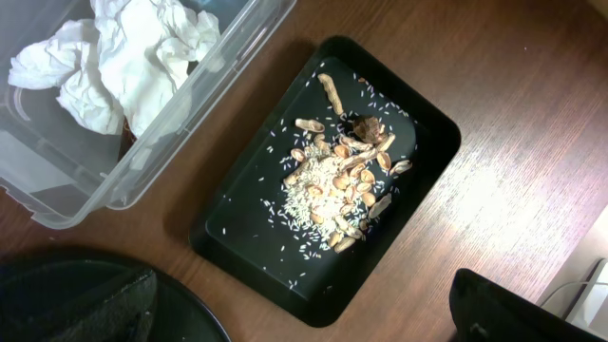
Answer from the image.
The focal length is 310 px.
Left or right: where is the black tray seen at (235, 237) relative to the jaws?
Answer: With respect to the fingers, the black tray seen at (235, 237) is located on the left.
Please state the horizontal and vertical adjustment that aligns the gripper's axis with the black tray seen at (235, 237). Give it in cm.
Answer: The alignment correction needed for the black tray seen at (235, 237) in the gripper frame is 7.8 centimetres to the left and 14.8 centimetres down.
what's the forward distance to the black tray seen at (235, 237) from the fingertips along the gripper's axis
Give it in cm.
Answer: The approach-axis offset between the TCP and the black tray seen at (235, 237) is 21.9 centimetres.
